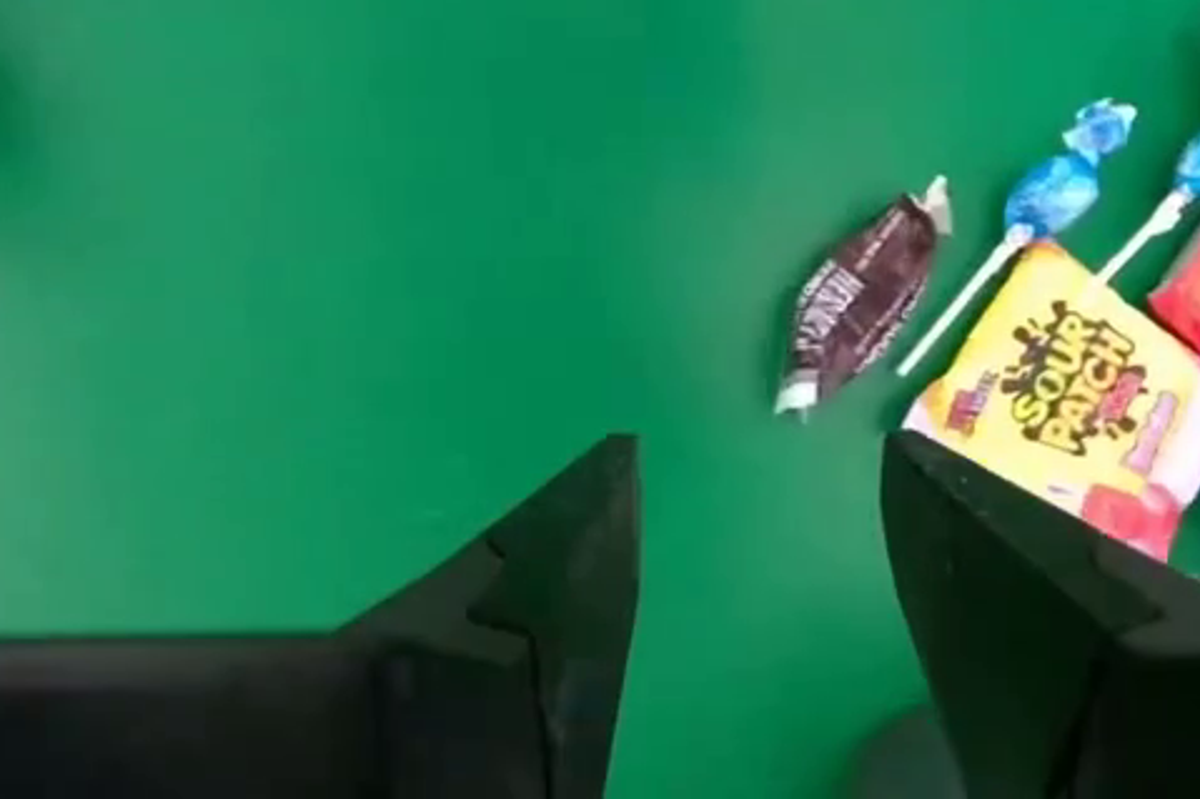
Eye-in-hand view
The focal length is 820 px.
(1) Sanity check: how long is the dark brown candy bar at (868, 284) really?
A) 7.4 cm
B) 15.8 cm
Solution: A) 7.4 cm
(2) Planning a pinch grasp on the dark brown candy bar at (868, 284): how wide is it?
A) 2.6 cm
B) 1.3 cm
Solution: A) 2.6 cm
